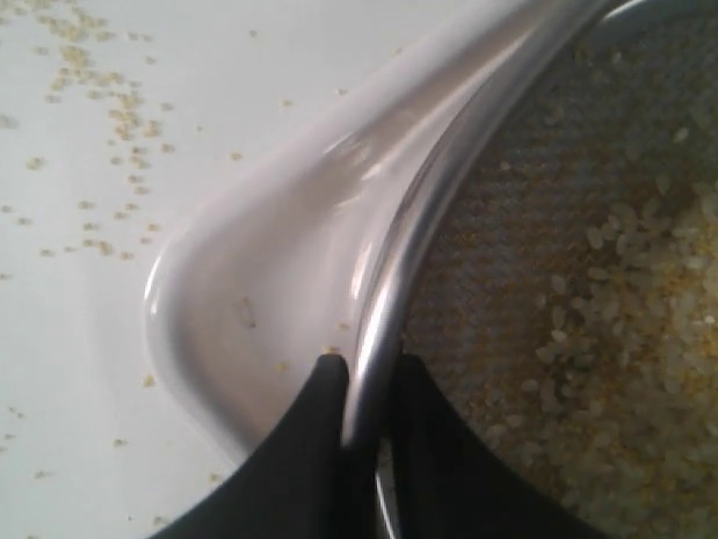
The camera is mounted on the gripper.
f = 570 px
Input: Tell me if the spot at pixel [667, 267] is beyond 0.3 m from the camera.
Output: no
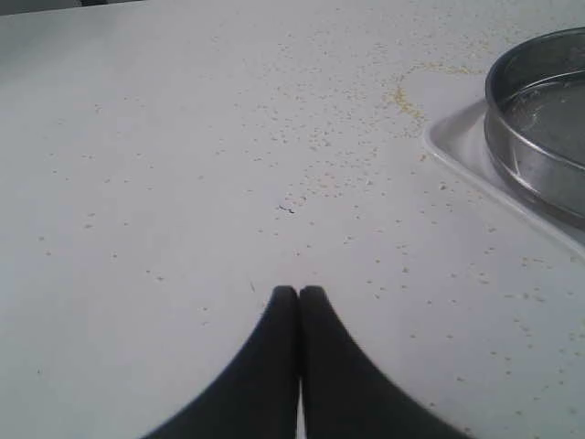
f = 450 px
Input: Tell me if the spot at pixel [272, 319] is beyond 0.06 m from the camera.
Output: yes
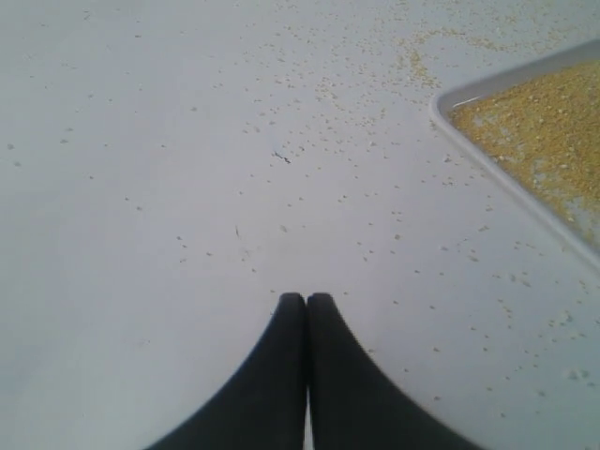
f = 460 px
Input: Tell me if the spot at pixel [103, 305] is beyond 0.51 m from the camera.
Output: no
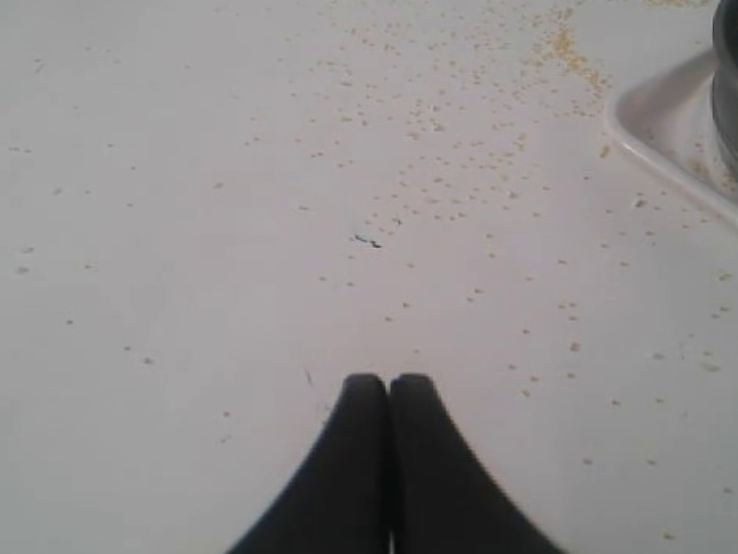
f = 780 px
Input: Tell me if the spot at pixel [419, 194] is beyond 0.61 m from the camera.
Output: no
